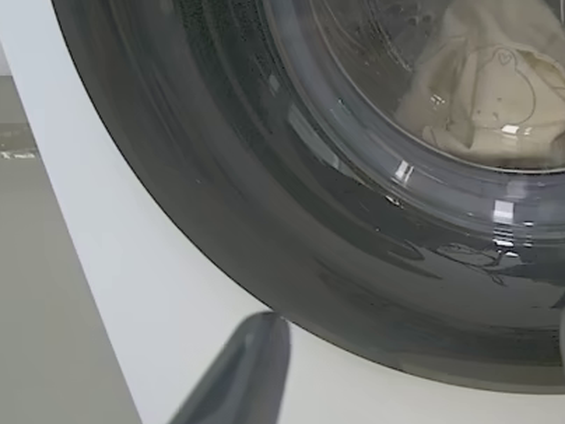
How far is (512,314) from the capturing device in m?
0.359

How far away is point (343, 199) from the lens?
1.231 ft

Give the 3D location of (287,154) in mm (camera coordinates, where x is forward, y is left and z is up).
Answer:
(369, -4, 29)

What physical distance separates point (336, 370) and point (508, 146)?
18.8 cm

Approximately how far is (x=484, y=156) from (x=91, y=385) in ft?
1.715

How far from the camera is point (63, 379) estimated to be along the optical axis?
0.797 m

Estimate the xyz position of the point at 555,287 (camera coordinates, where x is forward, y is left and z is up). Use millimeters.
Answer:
(351, -149, -43)

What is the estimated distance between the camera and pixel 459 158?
0.427 metres

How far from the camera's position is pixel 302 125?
373 mm

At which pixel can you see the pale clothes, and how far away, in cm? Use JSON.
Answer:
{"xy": [505, 88], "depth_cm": 43.3}

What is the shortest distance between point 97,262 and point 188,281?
5.7 cm

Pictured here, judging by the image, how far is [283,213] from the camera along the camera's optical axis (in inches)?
14.57

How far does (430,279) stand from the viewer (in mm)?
368

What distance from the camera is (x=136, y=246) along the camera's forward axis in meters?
0.440
